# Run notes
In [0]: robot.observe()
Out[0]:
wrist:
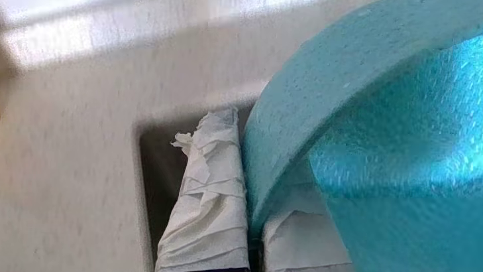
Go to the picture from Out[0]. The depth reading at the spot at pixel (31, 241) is 28.9 cm.
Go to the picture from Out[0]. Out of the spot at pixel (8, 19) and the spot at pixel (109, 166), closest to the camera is the spot at pixel (109, 166).
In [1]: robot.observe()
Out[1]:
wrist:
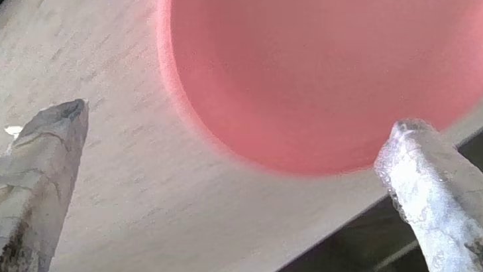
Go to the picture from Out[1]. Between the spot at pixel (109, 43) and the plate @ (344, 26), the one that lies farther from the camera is the plate @ (344, 26).
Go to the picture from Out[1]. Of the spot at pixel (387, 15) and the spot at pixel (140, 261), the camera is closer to the spot at pixel (387, 15).
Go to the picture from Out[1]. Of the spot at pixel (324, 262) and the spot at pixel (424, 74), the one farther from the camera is the spot at pixel (324, 262).
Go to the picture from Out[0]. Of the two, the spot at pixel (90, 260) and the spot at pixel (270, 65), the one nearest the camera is the spot at pixel (90, 260).
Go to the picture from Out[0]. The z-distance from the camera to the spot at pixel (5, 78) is 40.1 cm.
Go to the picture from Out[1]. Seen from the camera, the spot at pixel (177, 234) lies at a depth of 30.3 cm.
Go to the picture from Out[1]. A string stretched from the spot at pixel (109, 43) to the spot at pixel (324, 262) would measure 26.9 cm.
